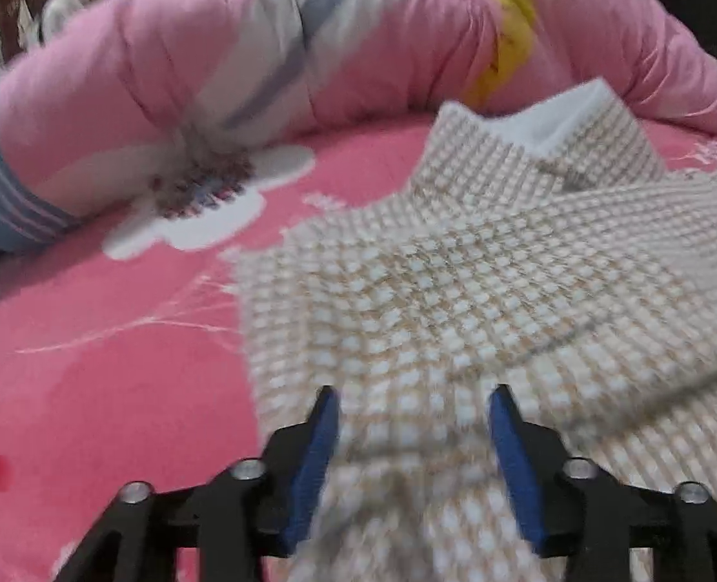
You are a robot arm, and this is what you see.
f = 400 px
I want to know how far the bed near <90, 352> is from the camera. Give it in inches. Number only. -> 9.9
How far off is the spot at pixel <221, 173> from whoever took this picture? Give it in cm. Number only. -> 44.6
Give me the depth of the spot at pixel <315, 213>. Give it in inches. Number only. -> 13.3
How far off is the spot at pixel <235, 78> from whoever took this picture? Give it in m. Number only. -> 0.361
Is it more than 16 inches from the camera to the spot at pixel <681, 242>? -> No
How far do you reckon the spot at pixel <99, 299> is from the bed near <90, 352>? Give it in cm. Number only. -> 7.4
